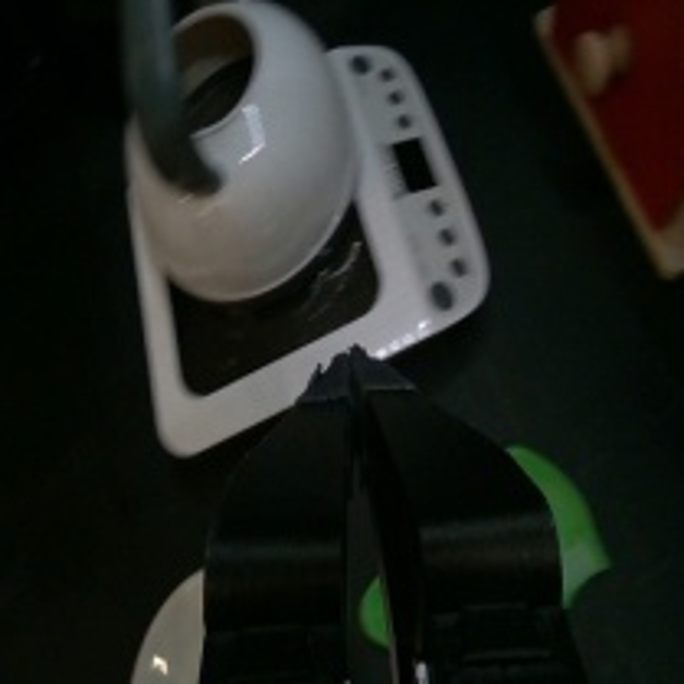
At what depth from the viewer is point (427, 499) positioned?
0.261 feet

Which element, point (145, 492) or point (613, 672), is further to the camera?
point (145, 492)

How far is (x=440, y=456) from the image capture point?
0.294ft

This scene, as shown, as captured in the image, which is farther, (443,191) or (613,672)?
(443,191)

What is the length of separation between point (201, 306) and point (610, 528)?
0.211m

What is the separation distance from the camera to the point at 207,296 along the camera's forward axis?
0.256 metres

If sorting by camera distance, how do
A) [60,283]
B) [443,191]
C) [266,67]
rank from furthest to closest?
[60,283], [443,191], [266,67]

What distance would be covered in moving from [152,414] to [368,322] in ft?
0.448

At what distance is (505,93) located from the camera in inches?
12.08

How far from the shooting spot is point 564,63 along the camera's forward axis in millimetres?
297

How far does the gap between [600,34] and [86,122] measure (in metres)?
0.352

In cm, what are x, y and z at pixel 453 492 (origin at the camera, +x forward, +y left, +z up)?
(8.0, -1.7, -1.7)

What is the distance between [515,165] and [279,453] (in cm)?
24.5

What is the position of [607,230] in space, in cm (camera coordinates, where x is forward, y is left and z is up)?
(27.0, -13.8, 4.4)

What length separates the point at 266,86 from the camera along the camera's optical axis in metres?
0.216

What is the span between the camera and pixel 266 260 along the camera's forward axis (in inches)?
9.56

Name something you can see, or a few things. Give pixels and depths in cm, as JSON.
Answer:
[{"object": "red box", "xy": [679, 67], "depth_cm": 21.7}, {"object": "kettle", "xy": [253, 132], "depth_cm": 21.7}]

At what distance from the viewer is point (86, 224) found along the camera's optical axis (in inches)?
13.90
